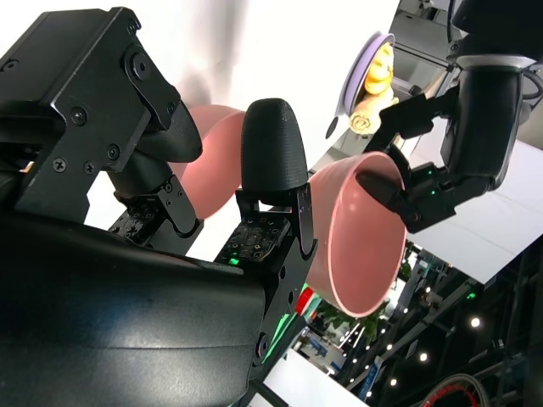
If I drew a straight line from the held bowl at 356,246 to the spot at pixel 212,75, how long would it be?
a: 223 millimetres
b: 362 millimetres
a
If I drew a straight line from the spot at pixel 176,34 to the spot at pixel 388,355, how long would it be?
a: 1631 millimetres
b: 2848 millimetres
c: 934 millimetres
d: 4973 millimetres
d
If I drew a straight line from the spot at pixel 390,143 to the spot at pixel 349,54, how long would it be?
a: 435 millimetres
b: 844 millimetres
a
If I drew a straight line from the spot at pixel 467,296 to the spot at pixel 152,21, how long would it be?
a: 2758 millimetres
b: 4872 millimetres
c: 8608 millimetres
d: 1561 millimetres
b
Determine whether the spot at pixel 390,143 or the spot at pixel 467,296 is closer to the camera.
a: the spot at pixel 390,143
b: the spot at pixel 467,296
a
